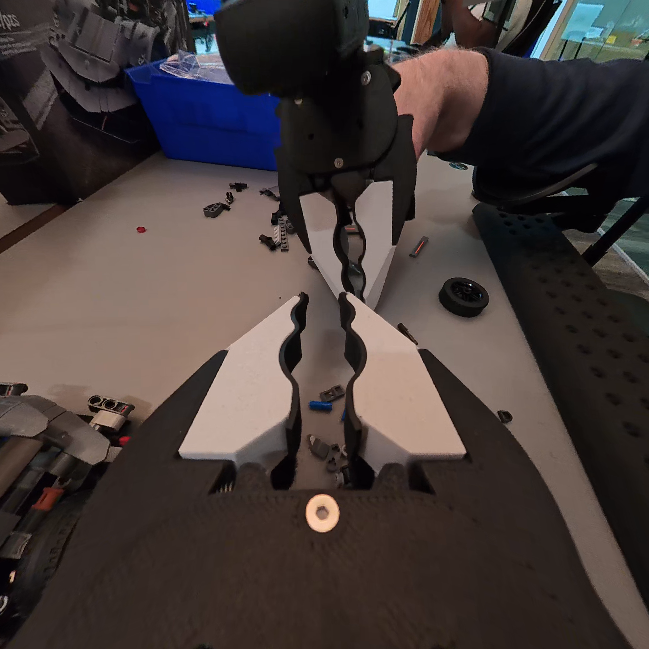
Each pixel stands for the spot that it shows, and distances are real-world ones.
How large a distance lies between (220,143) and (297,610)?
1.640 ft

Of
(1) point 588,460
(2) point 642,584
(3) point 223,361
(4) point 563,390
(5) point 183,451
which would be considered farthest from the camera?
(4) point 563,390

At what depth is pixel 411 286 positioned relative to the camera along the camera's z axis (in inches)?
11.04

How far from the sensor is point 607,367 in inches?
8.16

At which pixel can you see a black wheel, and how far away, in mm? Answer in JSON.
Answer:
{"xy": [463, 296], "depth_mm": 257}

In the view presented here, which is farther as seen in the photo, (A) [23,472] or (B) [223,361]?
(A) [23,472]

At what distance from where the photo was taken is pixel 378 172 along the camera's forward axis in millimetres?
170

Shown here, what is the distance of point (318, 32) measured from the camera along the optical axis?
3.33 inches

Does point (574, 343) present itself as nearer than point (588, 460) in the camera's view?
No

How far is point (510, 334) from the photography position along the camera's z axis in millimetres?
249

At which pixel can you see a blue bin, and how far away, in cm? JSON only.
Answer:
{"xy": [210, 116], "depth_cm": 37.3}

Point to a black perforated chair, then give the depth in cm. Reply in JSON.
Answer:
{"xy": [579, 316], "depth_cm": 24.3}

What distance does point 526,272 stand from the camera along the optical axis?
281 mm

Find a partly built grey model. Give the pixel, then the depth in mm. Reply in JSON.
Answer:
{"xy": [42, 456], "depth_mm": 119}

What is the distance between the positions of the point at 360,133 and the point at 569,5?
14.992 ft

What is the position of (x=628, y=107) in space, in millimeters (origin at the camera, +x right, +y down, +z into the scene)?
(257, -183, 231)

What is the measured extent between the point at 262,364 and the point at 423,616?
66 millimetres

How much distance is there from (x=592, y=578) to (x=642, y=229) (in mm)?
3100

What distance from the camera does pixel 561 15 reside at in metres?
2.726

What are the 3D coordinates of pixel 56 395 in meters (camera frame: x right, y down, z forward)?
(-0.175, 0.047, 0.178)

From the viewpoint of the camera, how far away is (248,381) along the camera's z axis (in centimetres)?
8.2
